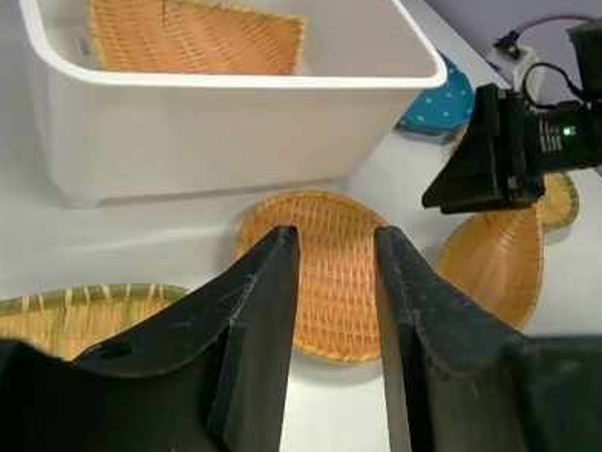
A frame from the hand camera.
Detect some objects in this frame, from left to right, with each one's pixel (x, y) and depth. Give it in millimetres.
oval wicker basket: [336, 320], 507 mm
oval wicker basket: [497, 259], 642 mm

